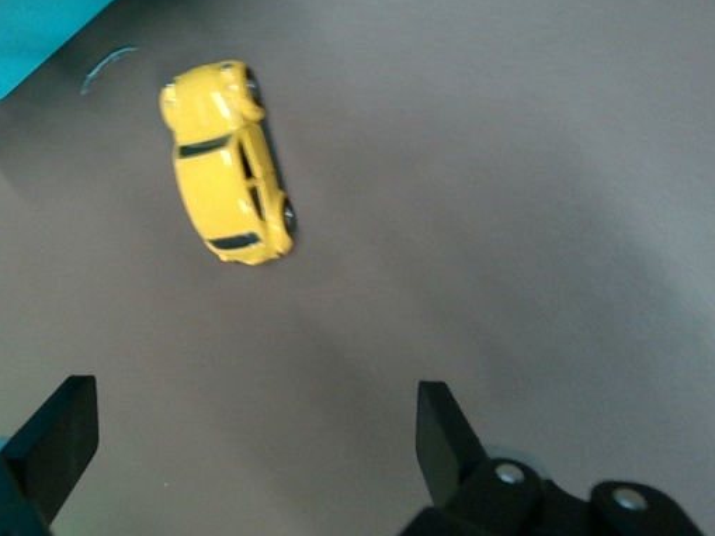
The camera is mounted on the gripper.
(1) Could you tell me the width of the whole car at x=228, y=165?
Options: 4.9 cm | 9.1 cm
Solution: 4.9 cm
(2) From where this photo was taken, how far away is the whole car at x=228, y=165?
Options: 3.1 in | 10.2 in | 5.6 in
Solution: 10.2 in
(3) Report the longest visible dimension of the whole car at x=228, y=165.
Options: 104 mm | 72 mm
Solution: 104 mm
